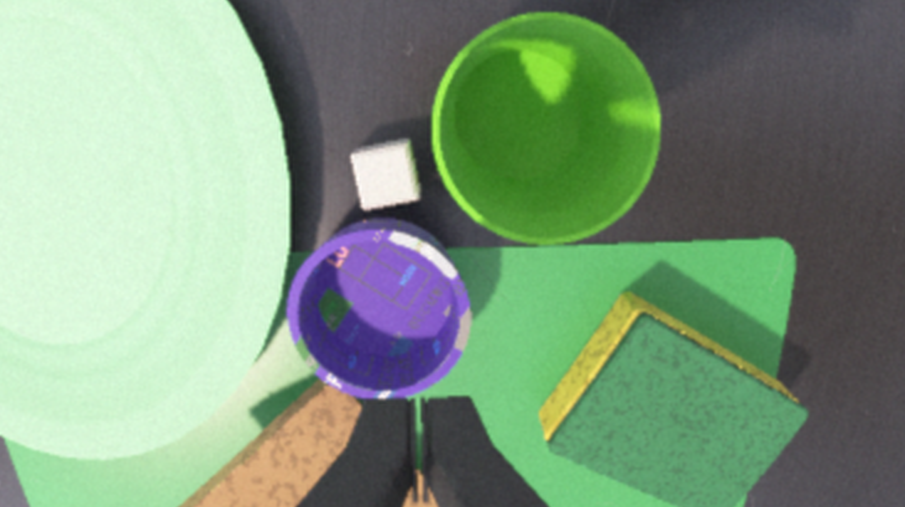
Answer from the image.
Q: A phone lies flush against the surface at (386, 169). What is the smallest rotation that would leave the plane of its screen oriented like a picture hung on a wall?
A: Roughly 90 deg
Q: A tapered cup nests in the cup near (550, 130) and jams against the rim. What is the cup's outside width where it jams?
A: Roughly 5.5 cm
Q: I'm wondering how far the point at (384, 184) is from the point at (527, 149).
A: Roughly 5.0 cm
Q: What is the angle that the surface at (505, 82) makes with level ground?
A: Roughly 0 deg
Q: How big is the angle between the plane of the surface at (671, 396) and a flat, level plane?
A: Roughly 0 deg
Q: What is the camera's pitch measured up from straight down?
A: Roughly 17 deg
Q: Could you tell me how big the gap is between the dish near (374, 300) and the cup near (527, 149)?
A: Roughly 2.4 cm
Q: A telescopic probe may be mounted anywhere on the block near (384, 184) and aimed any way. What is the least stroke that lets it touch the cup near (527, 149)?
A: Roughly 1.3 cm
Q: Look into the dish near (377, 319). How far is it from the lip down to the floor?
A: Roughly 2.3 cm
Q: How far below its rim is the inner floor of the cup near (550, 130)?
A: Roughly 5.6 cm
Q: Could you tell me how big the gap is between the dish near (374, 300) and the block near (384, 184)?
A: Roughly 0.5 cm
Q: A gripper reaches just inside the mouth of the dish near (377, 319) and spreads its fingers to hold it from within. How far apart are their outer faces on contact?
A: Roughly 5.3 cm
